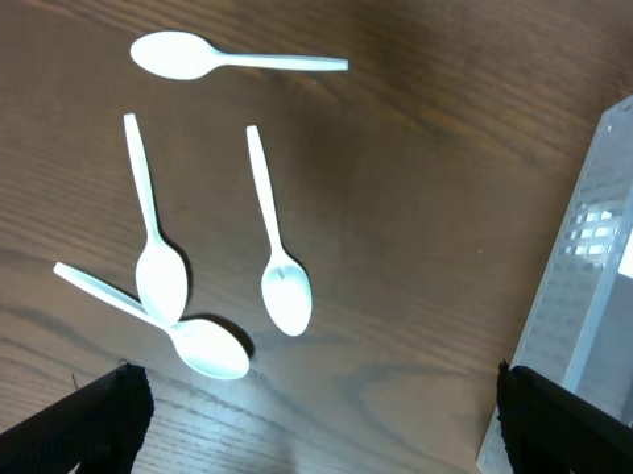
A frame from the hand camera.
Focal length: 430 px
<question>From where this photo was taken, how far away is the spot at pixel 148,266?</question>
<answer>329 millimetres.</answer>
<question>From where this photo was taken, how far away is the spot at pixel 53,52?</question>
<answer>339 millimetres.</answer>
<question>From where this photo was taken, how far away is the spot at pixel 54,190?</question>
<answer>333 millimetres.</answer>
